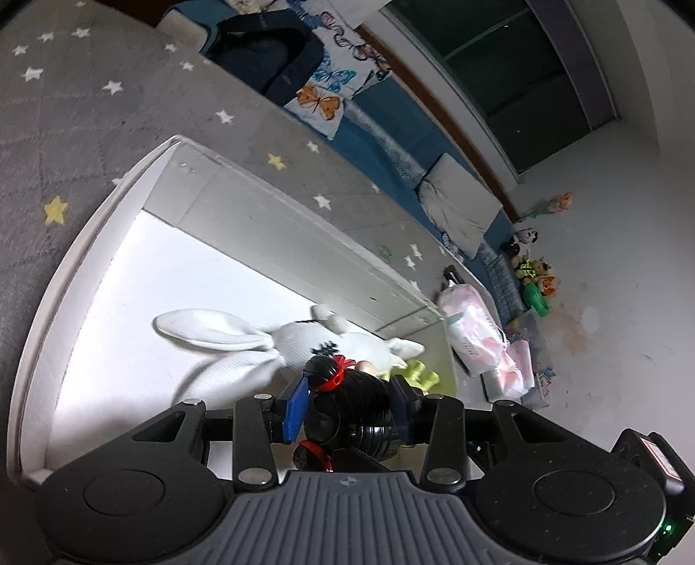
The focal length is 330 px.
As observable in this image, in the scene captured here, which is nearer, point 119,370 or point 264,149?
point 119,370

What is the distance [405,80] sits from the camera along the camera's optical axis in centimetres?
170.0

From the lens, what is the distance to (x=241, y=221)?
206 mm

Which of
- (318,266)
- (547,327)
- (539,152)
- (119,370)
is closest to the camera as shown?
(119,370)

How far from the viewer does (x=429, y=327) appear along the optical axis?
316 millimetres

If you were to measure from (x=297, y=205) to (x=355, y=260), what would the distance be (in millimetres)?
63

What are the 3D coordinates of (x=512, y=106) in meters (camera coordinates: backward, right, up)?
(-2.137, 1.401, 1.724)

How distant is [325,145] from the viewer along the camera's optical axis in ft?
1.49

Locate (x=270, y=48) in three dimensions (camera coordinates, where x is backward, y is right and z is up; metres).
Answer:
(-0.819, -0.271, 0.882)

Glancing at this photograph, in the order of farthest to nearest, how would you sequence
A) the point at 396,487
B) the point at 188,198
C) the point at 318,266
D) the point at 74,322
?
the point at 318,266 → the point at 188,198 → the point at 74,322 → the point at 396,487

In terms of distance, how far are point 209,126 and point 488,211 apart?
203.3 centimetres

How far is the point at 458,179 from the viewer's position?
179.6 centimetres

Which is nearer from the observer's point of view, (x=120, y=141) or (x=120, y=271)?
(x=120, y=271)

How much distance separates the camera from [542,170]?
97.41 inches

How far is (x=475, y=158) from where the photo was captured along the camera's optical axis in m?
2.19

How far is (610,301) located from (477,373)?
2.00 m

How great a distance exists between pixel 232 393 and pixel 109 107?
10.80 inches

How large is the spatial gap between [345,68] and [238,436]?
1.55 meters

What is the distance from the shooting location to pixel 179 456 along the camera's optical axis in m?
0.06

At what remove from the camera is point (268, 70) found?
87.2 cm

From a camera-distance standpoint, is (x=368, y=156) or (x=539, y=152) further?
(x=539, y=152)

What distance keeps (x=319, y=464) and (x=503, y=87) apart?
296.0cm

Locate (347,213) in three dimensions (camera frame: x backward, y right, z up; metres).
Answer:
(-0.409, -0.003, 0.121)
